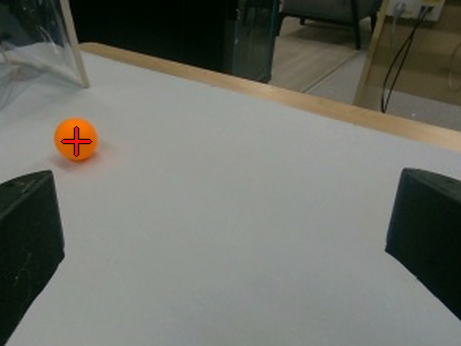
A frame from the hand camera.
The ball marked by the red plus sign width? About 3.9 centimeters.
